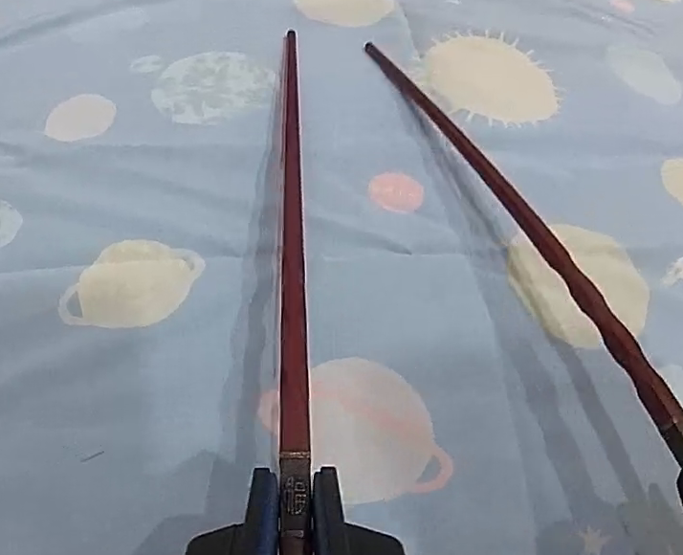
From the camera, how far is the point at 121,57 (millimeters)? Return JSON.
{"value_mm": 236}
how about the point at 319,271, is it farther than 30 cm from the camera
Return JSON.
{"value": false}
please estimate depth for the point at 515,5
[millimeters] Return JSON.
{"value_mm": 292}
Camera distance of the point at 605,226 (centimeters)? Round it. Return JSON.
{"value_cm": 21}
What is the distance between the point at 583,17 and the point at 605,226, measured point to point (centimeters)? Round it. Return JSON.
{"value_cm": 16}
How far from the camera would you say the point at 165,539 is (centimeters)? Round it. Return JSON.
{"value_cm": 13}
